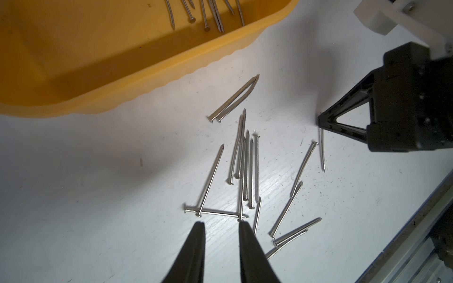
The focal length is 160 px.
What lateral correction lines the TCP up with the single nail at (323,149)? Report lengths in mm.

Roughly 133 mm right for the single nail at (323,149).

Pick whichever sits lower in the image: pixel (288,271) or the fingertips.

Pixel (288,271) is lower in the image.

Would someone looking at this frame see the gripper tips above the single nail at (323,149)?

No.

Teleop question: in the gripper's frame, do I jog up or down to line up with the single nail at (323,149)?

In gripper coordinates, pointing straight at the single nail at (323,149) requires the gripper to move down.

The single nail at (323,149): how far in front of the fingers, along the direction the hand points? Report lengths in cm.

12.1 cm along the approach axis.

